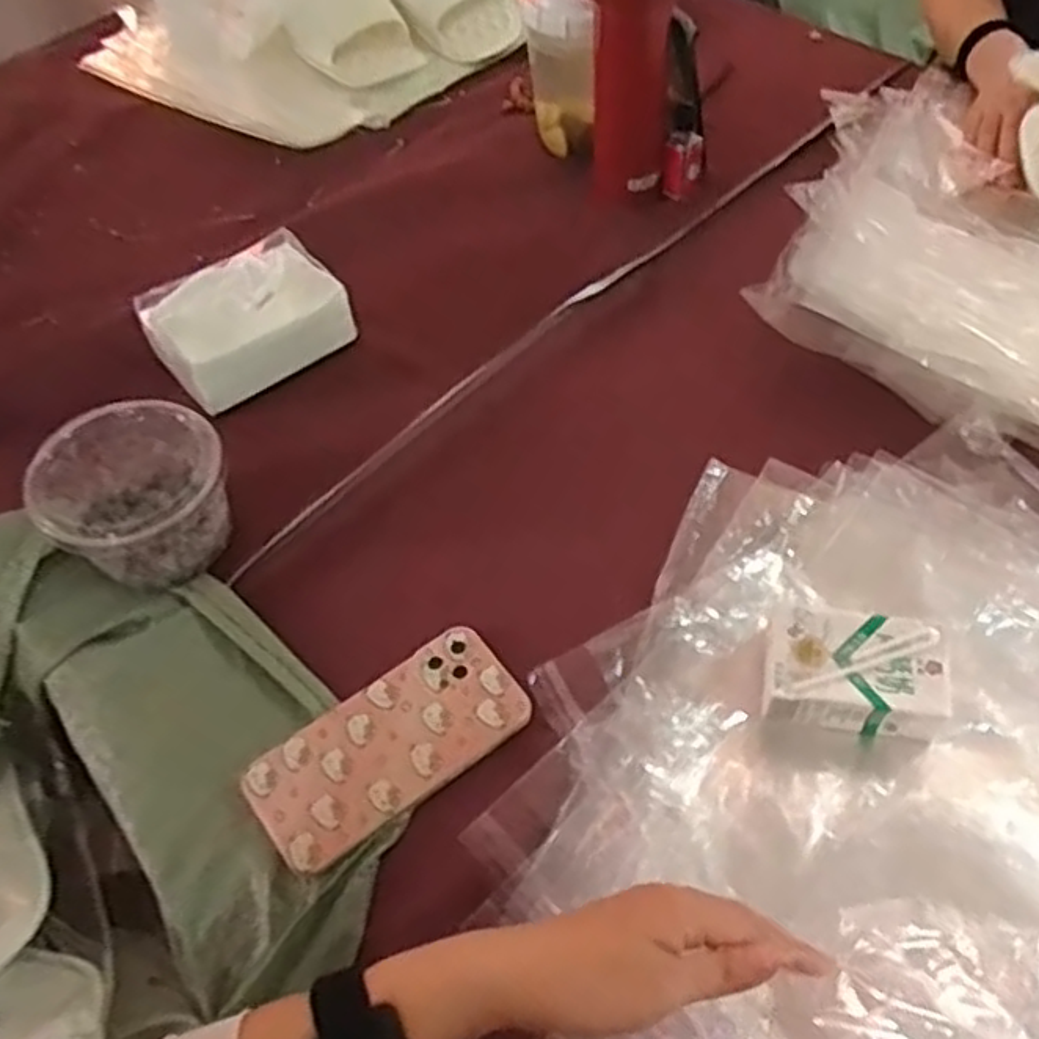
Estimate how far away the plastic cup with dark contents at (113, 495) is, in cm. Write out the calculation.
Opposite edges: (22, 496), (228, 496)
Real size parallel to the image plane ≈ 14.0 cm
Size in pixels = 228 - 22 = 206 px
Focal length ≈ 940 px
Depth = focal length · real size / size in pixels = 940 · 14.0 / 206 = 63.9 cm
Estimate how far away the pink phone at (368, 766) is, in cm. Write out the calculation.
Opposite edges: (266, 834), (507, 668)
Real size parallel to the image plane ≈ 17.9 cm
Size in pixels = √((507 - 266)² + (834 - 668)²) = 293 px
Depth = focal length · real size / size in pixels = 940 · 17.9 / 293 = 57.4 cm
